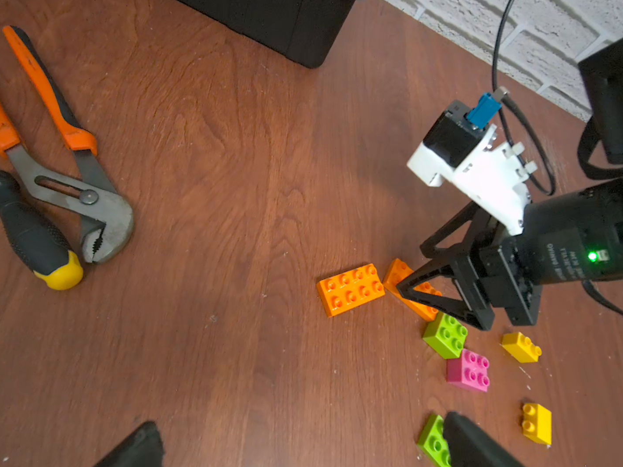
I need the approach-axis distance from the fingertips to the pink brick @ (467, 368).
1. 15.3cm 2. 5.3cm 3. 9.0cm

1

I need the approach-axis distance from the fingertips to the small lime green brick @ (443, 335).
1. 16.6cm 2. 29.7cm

1

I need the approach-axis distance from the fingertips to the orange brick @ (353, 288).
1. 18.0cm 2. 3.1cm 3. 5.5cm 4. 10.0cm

1

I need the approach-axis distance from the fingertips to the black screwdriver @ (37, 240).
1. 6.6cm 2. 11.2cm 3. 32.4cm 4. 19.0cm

2

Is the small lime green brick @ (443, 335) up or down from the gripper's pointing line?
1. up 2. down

2

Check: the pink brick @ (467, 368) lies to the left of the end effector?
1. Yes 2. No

2

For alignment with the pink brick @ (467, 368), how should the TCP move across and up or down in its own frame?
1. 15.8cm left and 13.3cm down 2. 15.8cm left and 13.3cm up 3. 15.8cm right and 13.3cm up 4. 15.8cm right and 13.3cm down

4

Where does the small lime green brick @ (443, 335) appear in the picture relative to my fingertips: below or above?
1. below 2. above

2

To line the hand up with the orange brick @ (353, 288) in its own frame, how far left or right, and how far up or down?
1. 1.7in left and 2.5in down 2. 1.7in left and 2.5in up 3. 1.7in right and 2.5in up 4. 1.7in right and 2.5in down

4

